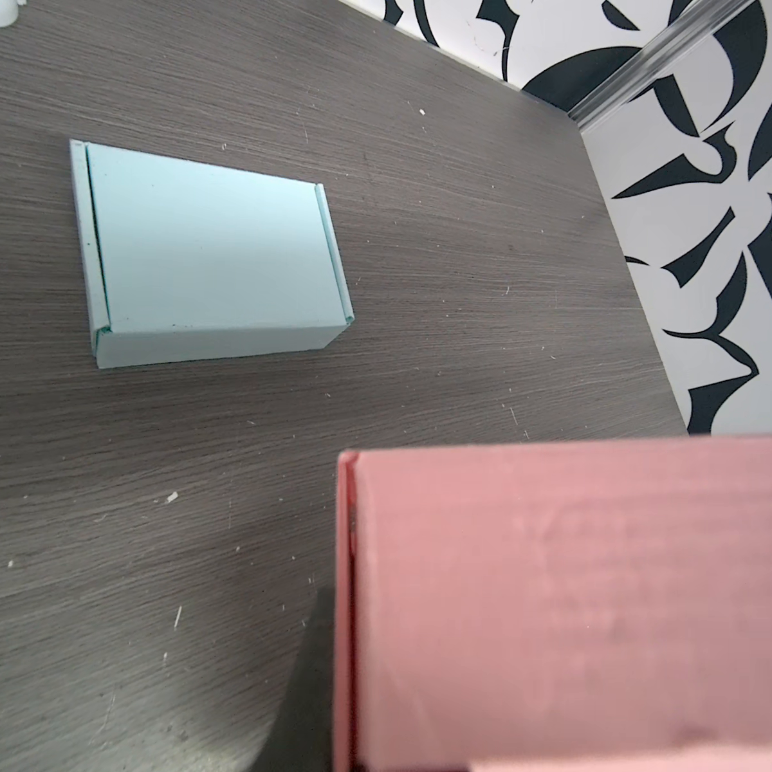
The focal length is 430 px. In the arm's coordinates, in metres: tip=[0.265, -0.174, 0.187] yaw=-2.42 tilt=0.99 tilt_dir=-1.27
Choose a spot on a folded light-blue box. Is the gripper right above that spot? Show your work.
Folded light-blue box: pixel (208, 255)
Going straight down, the gripper lands at: (349, 618)
Offset right in the picture ≈ -0.018 m
Offset up in the picture ≈ 0.165 m
Picture right, in the arm's axes = (cos(yaw), sin(yaw)) = (cos(-2.42), sin(-2.42)) = (-0.751, -0.661)
Picture up, in the arm's axes = (-sin(yaw), cos(yaw)) = (0.661, -0.751)
Move = offset right × picture right + offset up × picture up = -0.018 × (-0.751, -0.661) + 0.165 × (0.661, -0.751) = (0.123, -0.112) m
Target = tip + move = (0.265, -0.174) + (0.123, -0.112) = (0.388, -0.286) m
Distance to move = √(0.123² + (-0.112)²) = 0.166 m
Lined up (within 0.02 m)? 0.166 ≥ 0.02, so no
